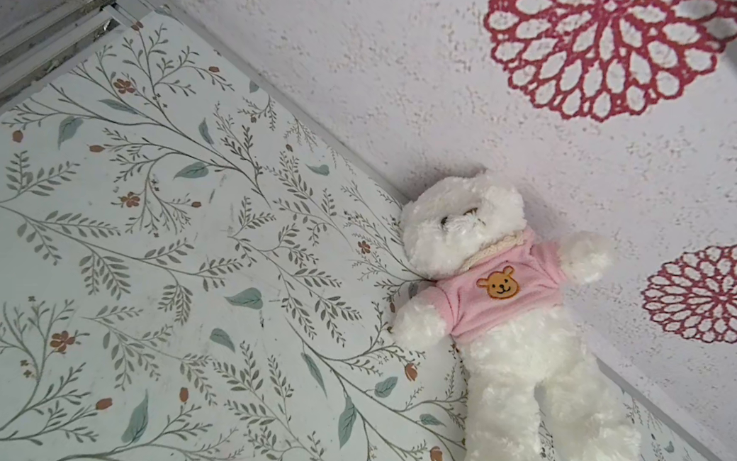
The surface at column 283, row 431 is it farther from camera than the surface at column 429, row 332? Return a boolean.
false
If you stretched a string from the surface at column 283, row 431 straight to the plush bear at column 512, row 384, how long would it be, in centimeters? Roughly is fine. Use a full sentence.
distance from the surface at column 283, row 431 to the plush bear at column 512, row 384 is roughly 21 centimeters
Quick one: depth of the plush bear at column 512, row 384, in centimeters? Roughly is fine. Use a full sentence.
The plush bear at column 512, row 384 appears at a camera distance of 43 centimeters.
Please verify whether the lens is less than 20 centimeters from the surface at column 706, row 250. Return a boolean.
false
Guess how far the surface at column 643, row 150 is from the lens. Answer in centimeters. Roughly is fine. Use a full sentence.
The surface at column 643, row 150 is at a depth of 46 centimeters.
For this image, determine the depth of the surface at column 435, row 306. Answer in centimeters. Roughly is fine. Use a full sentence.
In this image, the depth of the surface at column 435, row 306 is roughly 46 centimeters.
